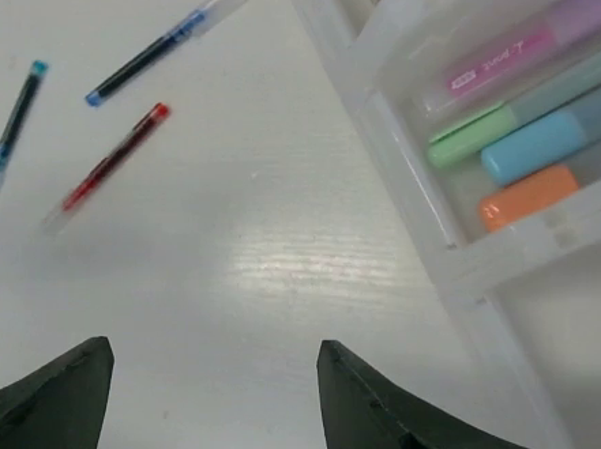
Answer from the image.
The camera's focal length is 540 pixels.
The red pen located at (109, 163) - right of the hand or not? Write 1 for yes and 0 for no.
0
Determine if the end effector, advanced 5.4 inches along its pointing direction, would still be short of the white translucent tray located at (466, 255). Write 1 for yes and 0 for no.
0
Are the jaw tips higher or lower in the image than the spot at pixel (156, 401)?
The jaw tips are higher in the image.
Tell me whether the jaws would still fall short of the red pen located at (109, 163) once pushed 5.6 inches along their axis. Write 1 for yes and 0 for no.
1
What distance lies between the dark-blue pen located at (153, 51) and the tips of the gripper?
I estimate 12.3 inches.
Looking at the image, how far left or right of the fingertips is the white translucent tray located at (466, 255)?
Roughly 4.5 inches to the right for the white translucent tray located at (466, 255).
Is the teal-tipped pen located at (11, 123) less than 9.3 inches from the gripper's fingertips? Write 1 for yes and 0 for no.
0
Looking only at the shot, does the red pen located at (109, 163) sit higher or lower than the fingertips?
In the shot, the red pen located at (109, 163) appears higher than the fingertips.
